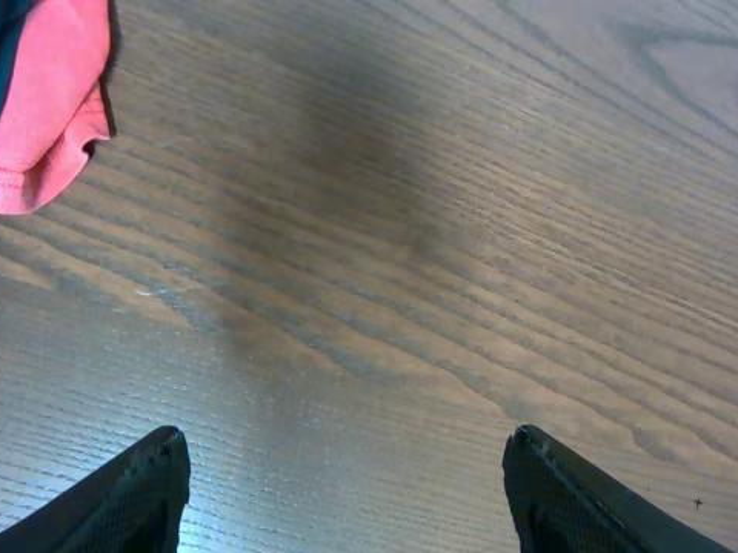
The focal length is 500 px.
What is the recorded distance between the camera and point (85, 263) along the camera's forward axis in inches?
8.46

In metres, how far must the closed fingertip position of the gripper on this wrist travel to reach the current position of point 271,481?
0.15

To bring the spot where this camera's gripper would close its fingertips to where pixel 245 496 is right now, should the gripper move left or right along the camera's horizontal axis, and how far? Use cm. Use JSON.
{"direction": "left", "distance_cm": 5.1}

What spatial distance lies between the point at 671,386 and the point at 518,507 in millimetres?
246

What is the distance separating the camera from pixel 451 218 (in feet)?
0.88

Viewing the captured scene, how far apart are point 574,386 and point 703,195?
155mm

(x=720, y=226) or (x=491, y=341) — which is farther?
(x=720, y=226)

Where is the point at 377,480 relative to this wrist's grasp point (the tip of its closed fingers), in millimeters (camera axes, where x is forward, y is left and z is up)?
(141, -8, -62)

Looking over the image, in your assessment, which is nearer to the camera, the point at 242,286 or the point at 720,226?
the point at 242,286

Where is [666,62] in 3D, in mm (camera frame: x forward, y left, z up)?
(329, -193, 139)

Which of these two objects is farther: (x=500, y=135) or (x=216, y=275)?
(x=500, y=135)

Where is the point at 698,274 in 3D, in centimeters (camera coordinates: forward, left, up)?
(30.9, -20.0, 0.1)

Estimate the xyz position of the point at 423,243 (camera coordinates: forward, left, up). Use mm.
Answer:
(261, -28, 17)

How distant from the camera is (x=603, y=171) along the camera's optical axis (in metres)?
0.30

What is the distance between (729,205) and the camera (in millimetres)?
324

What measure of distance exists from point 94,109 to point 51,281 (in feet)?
0.26

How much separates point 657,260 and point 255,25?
263mm

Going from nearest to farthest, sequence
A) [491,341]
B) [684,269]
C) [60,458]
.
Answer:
[60,458], [491,341], [684,269]

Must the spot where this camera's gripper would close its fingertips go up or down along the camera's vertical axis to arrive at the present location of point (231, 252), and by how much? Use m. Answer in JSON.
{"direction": "up", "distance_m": 0.045}

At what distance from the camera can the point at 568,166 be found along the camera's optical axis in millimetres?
294

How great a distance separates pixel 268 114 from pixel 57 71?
9.2 centimetres

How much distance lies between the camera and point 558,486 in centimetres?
7.5

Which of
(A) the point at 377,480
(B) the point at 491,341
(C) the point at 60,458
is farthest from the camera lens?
(B) the point at 491,341

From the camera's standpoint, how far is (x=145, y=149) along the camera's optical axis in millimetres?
230

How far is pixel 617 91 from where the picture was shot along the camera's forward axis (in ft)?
1.03

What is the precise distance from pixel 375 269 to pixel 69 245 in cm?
14.1

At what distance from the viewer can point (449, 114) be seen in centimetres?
27.8
